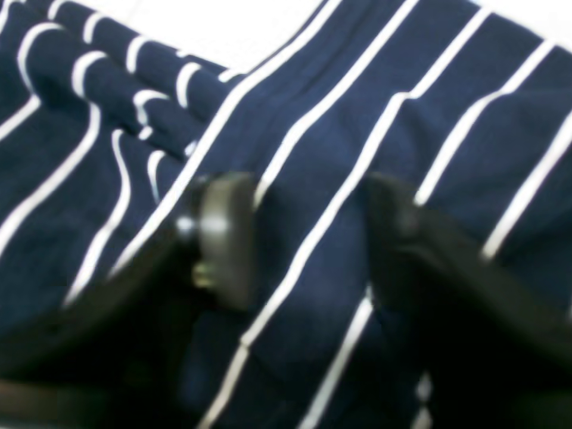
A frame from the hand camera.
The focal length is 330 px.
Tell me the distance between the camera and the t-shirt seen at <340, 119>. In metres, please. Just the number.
0.115
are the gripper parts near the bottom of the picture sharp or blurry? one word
blurry
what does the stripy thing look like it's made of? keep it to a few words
soft fabric
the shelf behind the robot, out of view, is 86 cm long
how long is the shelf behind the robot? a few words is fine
86 cm
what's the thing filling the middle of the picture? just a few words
striped cloth, maybe a shirt
